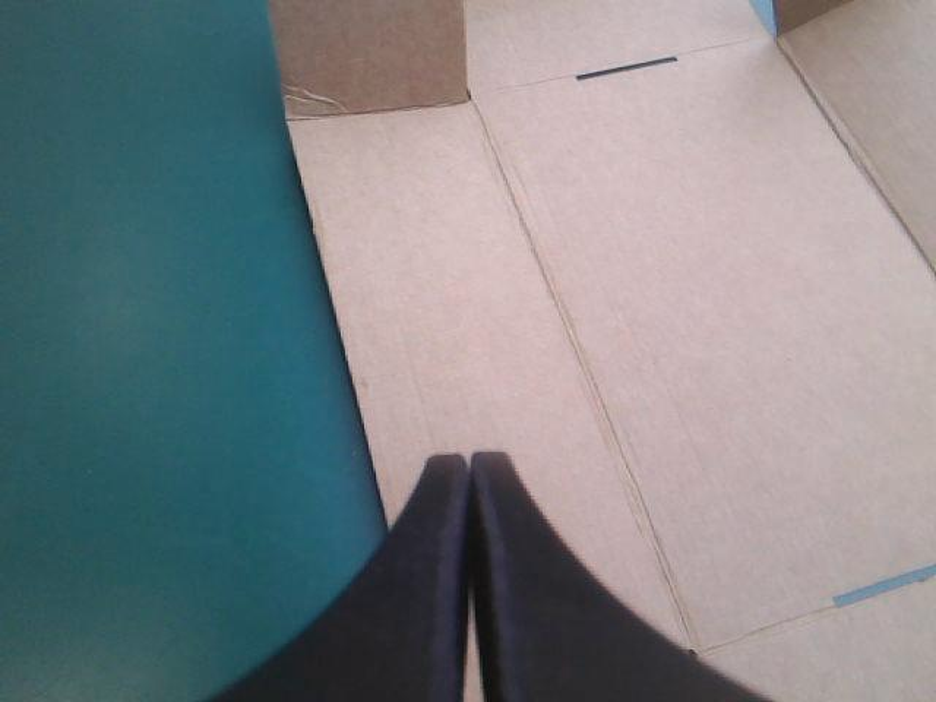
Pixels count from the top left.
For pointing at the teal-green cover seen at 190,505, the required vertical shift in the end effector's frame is down.
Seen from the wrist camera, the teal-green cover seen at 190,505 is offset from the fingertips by 9.9 cm left.
